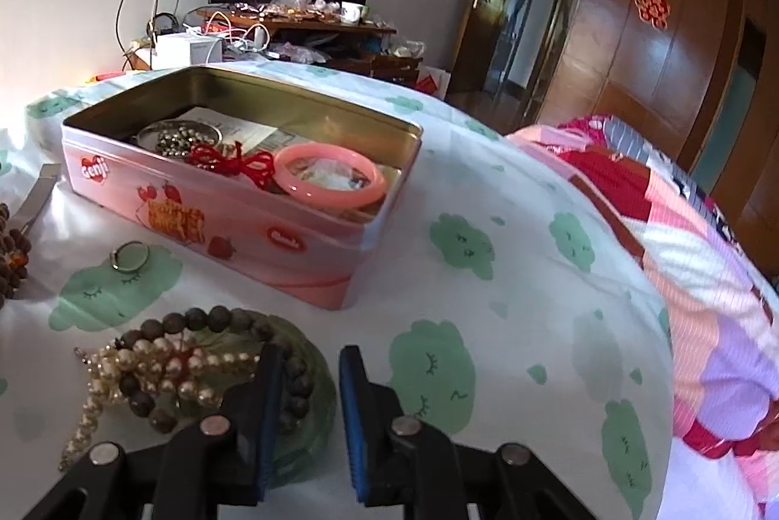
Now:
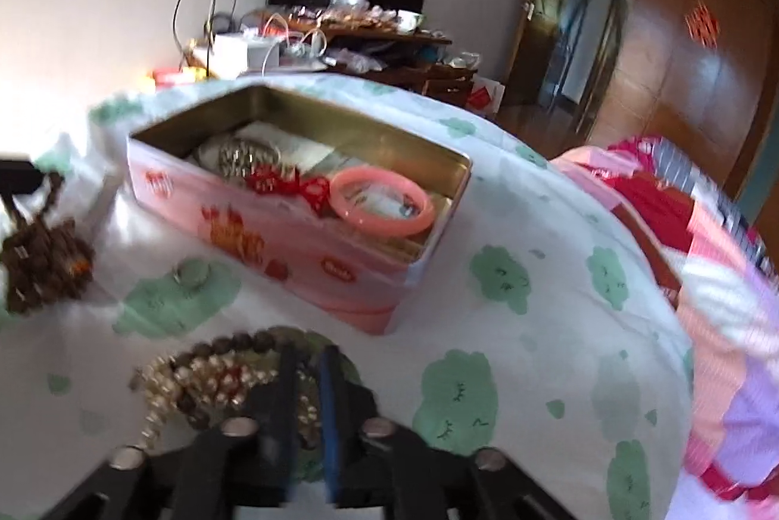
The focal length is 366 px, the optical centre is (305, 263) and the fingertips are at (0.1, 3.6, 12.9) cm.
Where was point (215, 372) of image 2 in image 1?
[160, 356]
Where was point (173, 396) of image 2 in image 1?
[113, 380]
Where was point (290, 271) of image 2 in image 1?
[235, 247]
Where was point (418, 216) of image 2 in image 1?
[369, 188]
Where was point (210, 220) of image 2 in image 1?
[148, 202]
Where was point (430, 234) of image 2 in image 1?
[382, 204]
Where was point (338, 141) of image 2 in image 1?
[282, 120]
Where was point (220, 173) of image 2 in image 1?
[158, 154]
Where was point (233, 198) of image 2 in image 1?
[171, 176]
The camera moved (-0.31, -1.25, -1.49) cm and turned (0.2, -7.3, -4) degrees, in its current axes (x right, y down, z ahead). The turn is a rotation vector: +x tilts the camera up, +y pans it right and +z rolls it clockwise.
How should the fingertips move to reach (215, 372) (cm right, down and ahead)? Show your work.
Same point in image 1: (160, 356)
Lens distortion: small
Corrected for the turn = (160, 356) rotated by (-0.2, 7.3, 4) degrees = (206, 345)
Shift in y = 345 - 372 = -27 px
Pixels from centre = 345 - 263 = 82 px
Depth = (focal length · move down - pixels from centre · move ahead) / shift = (366 · (-1.25) - 82 · (-1.49)) / (-27) = (-457.5 - (-122.18)) / (-27) = -335.32 / (-27) = 12.4 cm
Right of the camera ≈ -3.2 cm
Down from the camera ≈ 3.9 cm
Offset = (right, down, depth) - fingertips = (-3.2, 3.9, 12.4) - (0.1, 3.6, 12.9) = (-3.3, 0.3, -0.5) cm
Would the fingertips close on that exact spot? maybe
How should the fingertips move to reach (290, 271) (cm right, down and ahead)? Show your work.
Same point in image 1: (235, 247)
Lens distortion: small
Corrected for the turn = (235, 247) rotated by (-0.2, 7.3, 4) degrees = (284, 245)
Shift in y = 245 - 271 = -26 px
Pixels from centre = 245 - 263 = -18 px
Depth = (focal length · move down - pixels from centre · move ahead) / shift = (366 · (-1.25) - (-18) · (-1.49)) / (-26) = (-457.5 - 26.82) / (-26) = -484.32 / (-26) = 18.6 cm
Right of the camera = (x - centre x) · depth / focal length = (290 - 305) · 18.6 / 366 = -0.8 cm
Down from the camera = (y - centre y) · depth / focal length = (271 - 263) · 18.6 / 366 = 0.4 cm
Offset = (right, down, depth) - fingertips = (-0.8, 0.4, 18.6) - (0.1, 3.6, 12.9) = (-0.9, -3.2, 5.7) cm
Would the fingertips close on that exact spot? no
